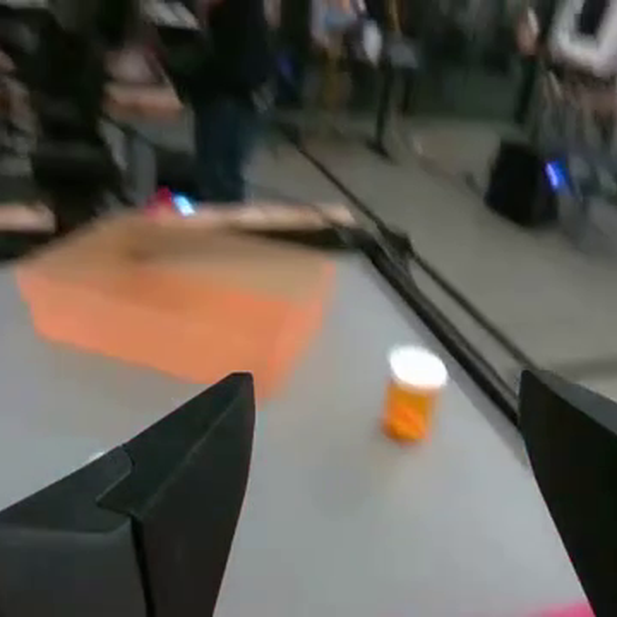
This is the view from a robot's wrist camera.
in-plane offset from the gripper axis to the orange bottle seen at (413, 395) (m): right: 0.04; down: 0.15
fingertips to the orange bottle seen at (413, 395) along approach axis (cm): 26
